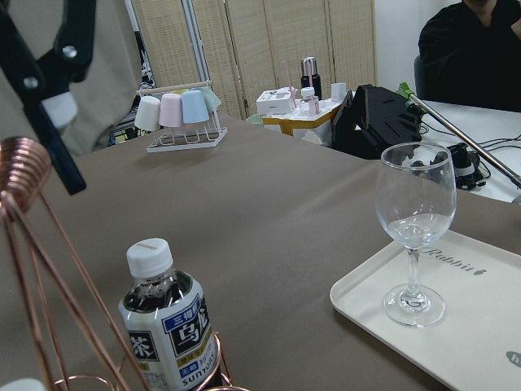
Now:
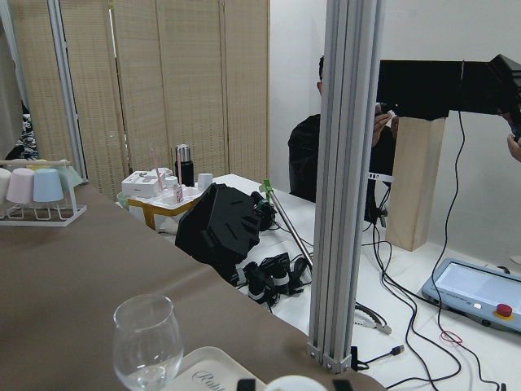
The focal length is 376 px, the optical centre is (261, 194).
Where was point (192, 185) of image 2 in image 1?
[321, 100]
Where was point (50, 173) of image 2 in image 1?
[195, 94]
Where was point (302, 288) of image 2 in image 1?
[484, 181]
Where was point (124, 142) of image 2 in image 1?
[237, 73]
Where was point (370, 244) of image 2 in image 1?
out of view
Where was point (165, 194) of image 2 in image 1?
[302, 107]
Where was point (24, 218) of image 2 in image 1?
[175, 143]
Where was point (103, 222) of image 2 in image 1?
[249, 139]
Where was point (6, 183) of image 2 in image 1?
[157, 109]
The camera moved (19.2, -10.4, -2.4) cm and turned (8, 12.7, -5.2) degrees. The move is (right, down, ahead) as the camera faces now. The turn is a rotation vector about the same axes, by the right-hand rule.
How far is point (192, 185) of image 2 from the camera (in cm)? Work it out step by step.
In image 1: (321, 100)
Lens distortion: small
Corrected for the turn = (321, 100) rotated by (-8, -12.7, 5.2) degrees = (242, 157)
Shift in x = 242 - 192 = 50 px
Pixels from centre = 242 - 261 = -19 px
Depth = (focal length × move right - pixels from centre × move ahead) / shift = (376 × 19.2 - (-19) × (-2.4)) / 50 = (7219.2 - 45.6) / 50 = 7173.6 / 50 = 143.5 cm
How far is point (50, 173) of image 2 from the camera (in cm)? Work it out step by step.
In image 1: (195, 94)
Lens distortion: small
Corrected for the turn = (195, 94) rotated by (-8, -12.7, 5.2) degrees = (115, 135)
Shift in x = 115 - 50 = 65 px
Pixels from centre = 115 - 261 = -146 px
Depth = (focal length × move right - pixels from centre × move ahead) / shift = (376 × 19.2 - (-146) × (-2.4)) / 65 = (7219.2 - 350.4) / 65 = 6868.8 / 65 = 105.7 cm
